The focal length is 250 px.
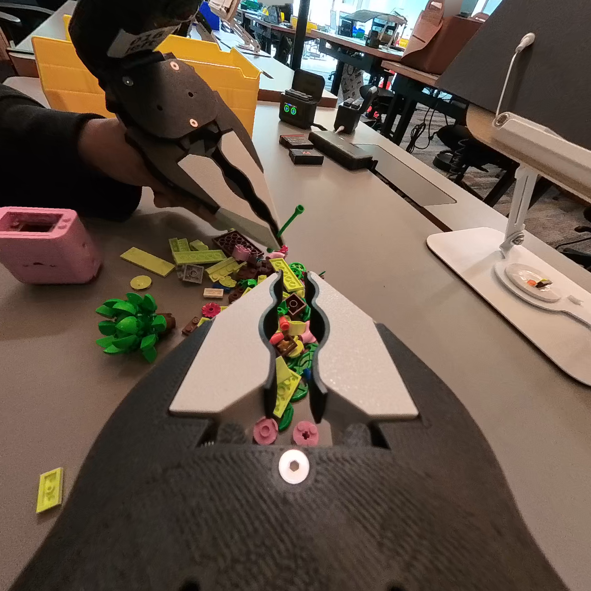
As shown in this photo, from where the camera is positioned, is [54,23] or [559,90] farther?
[54,23]

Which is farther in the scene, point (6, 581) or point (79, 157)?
point (79, 157)

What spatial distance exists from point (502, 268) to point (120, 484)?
0.403 m

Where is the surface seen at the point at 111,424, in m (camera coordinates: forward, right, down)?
(0.061, -0.045, 0.032)

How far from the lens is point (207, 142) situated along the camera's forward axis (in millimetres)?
207

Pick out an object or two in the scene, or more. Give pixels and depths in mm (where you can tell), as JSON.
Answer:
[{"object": "yellow bin", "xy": [204, 73]}, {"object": "pink box", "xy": [44, 246], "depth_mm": 167}]

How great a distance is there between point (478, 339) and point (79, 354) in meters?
0.331

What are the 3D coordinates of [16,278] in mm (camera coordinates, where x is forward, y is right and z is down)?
(185, -209, -13)

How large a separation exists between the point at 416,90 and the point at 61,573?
7.979ft

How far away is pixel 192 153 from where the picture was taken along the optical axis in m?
0.204

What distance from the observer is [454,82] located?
0.963 ft

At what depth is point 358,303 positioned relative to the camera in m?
0.243

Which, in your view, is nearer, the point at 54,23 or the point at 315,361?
the point at 315,361

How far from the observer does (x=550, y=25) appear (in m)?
0.227

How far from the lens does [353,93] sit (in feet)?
9.868

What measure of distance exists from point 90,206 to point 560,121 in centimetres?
44.0

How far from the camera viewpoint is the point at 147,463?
0.176 ft

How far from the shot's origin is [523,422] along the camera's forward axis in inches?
7.53
